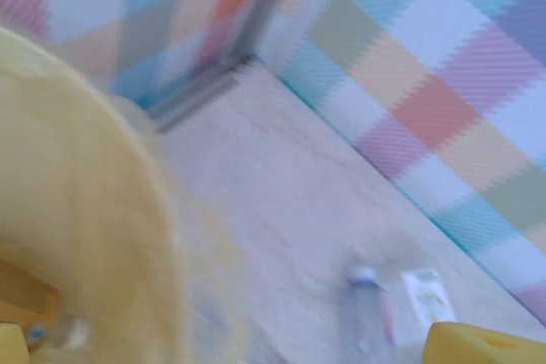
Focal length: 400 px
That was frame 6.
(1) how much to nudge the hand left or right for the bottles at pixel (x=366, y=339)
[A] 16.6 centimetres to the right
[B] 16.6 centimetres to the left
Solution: [A]
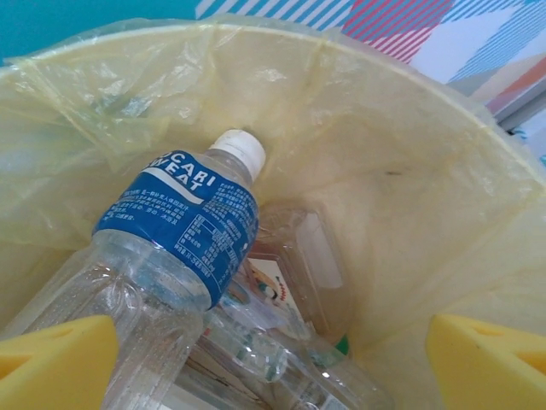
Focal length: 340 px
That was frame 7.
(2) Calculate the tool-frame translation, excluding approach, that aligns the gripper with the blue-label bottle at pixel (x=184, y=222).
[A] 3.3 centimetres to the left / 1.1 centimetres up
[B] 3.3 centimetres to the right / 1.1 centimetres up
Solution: [A]
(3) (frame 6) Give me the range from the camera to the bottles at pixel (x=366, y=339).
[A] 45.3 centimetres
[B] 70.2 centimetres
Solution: [A]
